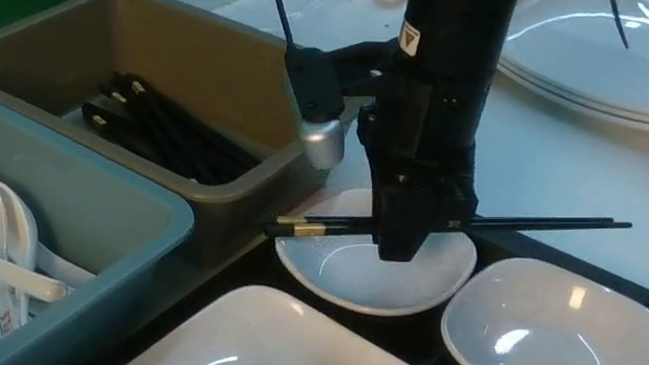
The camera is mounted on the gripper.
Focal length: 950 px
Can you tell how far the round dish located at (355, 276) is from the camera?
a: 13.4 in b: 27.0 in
b

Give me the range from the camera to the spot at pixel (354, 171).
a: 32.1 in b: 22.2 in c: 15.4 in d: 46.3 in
a

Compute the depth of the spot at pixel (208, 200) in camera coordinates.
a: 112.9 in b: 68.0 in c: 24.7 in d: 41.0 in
c

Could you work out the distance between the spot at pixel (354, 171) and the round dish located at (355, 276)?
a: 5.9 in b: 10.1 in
a

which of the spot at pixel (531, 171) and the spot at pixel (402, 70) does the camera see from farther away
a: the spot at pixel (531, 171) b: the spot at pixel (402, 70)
a

